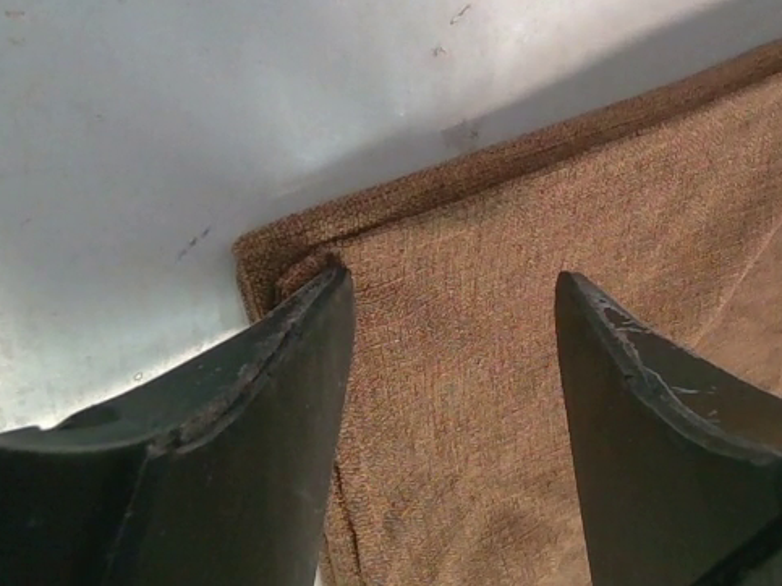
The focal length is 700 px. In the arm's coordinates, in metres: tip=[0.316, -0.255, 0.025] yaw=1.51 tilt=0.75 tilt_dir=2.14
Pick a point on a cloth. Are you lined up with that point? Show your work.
Cloth: at (669, 193)
Going straight down, the gripper lands at: (419, 268)
Offset right in the image ≈ 0.084 m
Offset up in the image ≈ -0.005 m (as if seen from straight overhead; perspective puts the point's pixel above the landing spot)
Image right, in the arm's axes = (cos(yaw), sin(yaw)) = (cos(1.51), sin(1.51)) = (0.061, 0.998)
Image up, in the arm's axes = (-sin(yaw), cos(yaw)) = (-0.998, 0.061)
Move = offset right × image right + offset up × image up = 0.084 × (0.061, 0.998) + (-0.005) × (-0.998, 0.061) = (0.010, 0.084) m
Goal = tip + move = (0.316, -0.255) + (0.010, 0.084) = (0.326, -0.171) m
Distance to move = √(0.010² + 0.084²) = 0.085 m
Lined up (within 0.02 m)? 0.085 ≥ 0.02, so no
